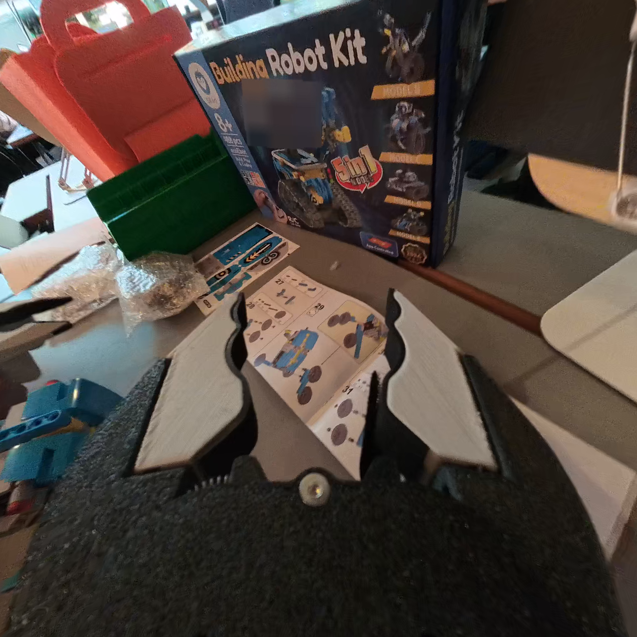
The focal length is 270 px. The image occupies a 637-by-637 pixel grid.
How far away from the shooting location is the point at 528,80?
0.160 metres

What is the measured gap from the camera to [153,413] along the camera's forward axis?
71 millimetres

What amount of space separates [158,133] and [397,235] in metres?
0.533

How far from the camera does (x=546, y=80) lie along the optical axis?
15.2 cm

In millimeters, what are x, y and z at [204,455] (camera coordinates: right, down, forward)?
(-26, 32, 62)

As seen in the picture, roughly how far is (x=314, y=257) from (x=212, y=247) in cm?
19.8

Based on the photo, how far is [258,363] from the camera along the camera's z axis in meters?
0.277

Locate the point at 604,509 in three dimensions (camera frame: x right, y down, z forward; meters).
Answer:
(0.172, 0.115, 0.161)

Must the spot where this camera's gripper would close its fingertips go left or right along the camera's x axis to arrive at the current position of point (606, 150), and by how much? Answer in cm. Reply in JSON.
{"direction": "right", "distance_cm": 15.1}

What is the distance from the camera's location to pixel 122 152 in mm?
502

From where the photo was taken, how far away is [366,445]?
0.204 m

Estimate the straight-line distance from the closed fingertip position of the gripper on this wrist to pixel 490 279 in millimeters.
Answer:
228

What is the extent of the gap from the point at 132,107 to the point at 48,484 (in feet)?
2.000

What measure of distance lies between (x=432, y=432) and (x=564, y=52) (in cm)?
21.4

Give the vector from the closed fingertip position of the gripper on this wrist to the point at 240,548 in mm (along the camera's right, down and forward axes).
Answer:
(-12, 53, -108)

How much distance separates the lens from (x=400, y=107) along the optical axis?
195mm

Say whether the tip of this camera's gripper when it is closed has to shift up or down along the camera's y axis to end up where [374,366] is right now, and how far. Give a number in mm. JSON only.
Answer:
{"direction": "down", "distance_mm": 59}

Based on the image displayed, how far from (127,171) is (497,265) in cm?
64.0

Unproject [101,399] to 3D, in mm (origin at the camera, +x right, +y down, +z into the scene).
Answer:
(-150, 56, 184)

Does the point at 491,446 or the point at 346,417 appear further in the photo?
the point at 346,417

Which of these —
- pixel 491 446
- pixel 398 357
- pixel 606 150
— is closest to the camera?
pixel 491 446

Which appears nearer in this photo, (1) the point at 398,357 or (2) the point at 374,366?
(1) the point at 398,357

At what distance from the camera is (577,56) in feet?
0.458

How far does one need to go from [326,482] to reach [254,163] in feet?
1.355

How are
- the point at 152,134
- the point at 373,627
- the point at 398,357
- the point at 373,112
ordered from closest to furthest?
the point at 373,627 < the point at 398,357 < the point at 373,112 < the point at 152,134

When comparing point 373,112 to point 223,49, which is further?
point 223,49

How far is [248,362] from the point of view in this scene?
294 mm
